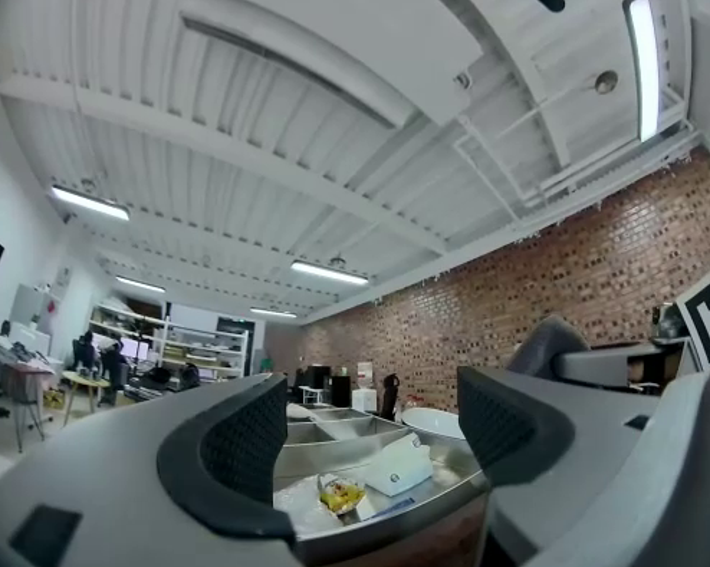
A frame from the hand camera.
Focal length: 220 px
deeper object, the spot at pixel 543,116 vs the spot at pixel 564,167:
the spot at pixel 564,167
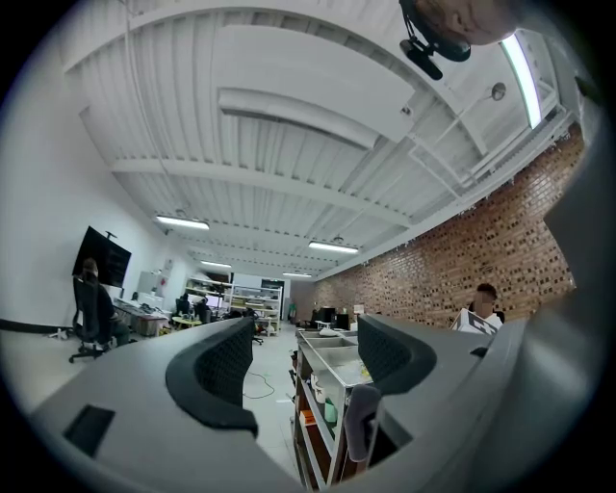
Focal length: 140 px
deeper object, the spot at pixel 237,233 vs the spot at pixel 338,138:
the spot at pixel 237,233
